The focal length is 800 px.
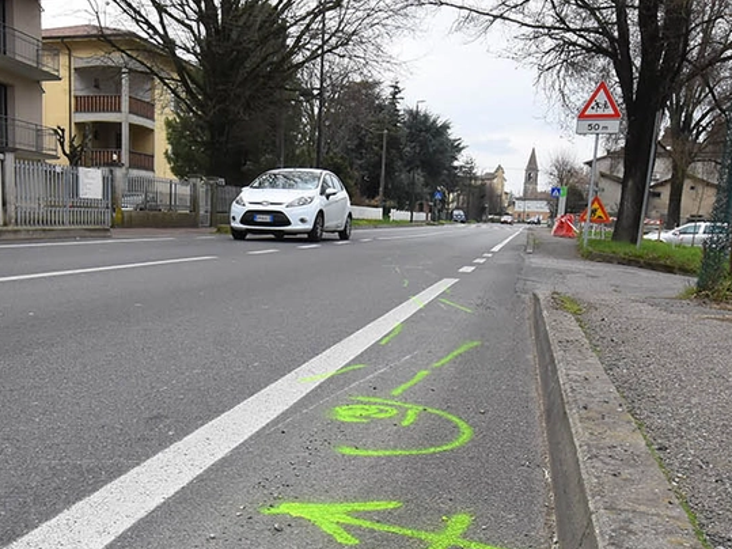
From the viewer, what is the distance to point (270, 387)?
392cm

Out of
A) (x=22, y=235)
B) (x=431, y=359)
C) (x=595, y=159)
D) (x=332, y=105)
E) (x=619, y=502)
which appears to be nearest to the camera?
(x=619, y=502)

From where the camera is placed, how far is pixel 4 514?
2.17 metres

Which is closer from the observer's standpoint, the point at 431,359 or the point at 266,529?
the point at 266,529

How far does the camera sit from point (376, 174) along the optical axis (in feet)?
244

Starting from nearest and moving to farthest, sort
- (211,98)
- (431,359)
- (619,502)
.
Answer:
1. (619,502)
2. (431,359)
3. (211,98)

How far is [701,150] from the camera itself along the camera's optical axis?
135ft

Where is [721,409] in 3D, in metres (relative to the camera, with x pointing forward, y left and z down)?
(3.53, -1.44, 0.57)

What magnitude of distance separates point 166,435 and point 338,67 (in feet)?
94.0

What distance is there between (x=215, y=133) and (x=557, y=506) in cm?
2668

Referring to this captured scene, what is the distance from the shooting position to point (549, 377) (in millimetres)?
4261

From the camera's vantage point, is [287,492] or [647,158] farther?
[647,158]

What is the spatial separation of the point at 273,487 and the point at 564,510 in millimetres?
922

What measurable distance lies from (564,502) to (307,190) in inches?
622

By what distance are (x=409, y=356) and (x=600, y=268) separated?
9.18 m

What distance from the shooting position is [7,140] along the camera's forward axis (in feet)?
95.0

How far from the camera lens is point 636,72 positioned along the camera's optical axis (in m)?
20.6

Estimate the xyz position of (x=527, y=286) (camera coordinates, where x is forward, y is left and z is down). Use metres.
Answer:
(10.11, -1.90, 0.16)

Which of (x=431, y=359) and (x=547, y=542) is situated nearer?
(x=547, y=542)

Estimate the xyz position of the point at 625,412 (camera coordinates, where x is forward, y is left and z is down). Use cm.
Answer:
(324, -98, 54)

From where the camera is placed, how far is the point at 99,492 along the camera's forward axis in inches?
93.9

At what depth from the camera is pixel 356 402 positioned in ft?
12.5

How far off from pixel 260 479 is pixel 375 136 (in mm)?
69170
